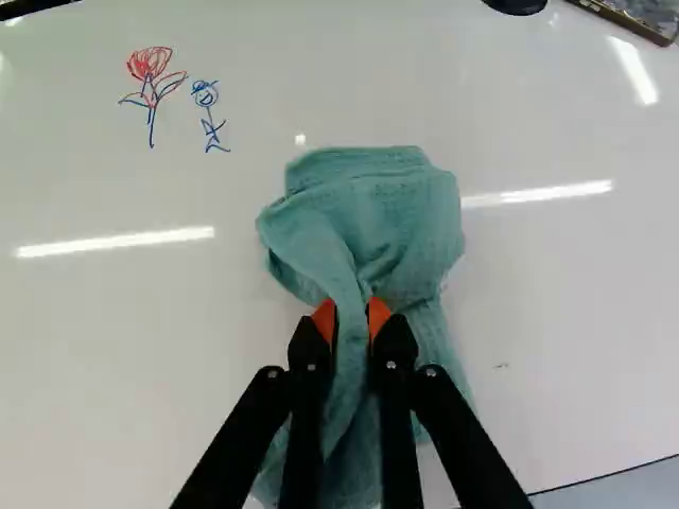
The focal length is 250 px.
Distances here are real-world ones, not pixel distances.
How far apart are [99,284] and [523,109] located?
0.440 meters

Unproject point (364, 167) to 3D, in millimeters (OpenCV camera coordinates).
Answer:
(11, -65, 170)

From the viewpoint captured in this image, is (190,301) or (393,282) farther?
(190,301)

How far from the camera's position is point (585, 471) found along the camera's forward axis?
0.182 m

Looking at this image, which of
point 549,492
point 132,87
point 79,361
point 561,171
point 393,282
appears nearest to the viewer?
point 393,282

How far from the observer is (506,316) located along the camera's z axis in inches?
8.24

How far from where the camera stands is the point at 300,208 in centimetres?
16.1

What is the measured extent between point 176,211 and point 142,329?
10.8 centimetres

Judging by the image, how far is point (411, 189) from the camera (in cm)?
16.1

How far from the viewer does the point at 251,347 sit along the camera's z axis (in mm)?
206

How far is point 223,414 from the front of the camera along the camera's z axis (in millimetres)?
195

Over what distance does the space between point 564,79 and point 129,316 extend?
49.0 centimetres

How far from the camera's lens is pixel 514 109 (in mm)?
258

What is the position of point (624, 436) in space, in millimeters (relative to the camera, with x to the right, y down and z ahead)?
(215, 134, 187)

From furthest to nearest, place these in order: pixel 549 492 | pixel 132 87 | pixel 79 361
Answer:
pixel 132 87, pixel 79 361, pixel 549 492

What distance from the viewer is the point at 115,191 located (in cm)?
24.1

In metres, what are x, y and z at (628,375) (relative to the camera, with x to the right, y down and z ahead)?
(0.227, 0.091, 0.197)

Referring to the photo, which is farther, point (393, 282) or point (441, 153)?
point (441, 153)

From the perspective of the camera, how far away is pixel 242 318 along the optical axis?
0.695ft

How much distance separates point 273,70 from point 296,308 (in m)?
0.257

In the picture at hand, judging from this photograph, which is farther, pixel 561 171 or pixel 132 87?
pixel 132 87

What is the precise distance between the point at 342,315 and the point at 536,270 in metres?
0.189

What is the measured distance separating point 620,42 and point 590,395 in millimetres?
397
